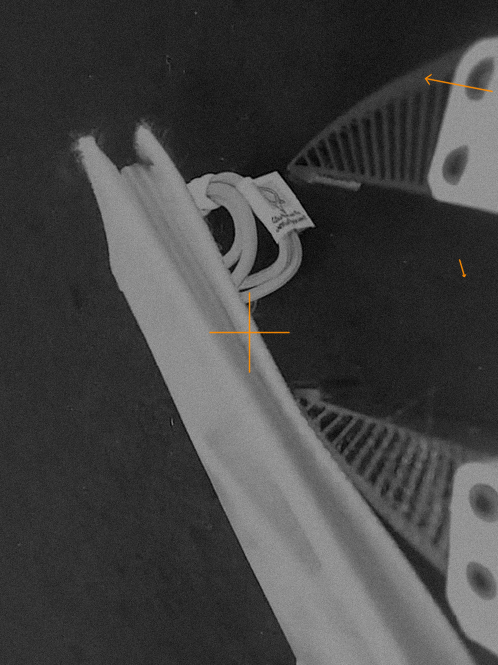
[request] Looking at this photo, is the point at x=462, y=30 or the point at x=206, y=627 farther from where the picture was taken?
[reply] The point at x=206, y=627.
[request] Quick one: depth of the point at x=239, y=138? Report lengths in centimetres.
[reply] 22 cm.
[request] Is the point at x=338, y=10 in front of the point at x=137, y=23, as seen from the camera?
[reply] Yes.
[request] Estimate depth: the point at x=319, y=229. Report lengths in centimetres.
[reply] 21 cm.
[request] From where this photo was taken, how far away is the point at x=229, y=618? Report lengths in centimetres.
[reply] 26 cm.
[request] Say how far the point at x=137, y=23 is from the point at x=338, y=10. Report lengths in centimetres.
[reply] 11 cm.
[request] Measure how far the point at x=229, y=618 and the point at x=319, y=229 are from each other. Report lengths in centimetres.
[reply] 21 cm.
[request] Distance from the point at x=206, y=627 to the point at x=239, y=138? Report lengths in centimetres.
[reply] 26 cm.
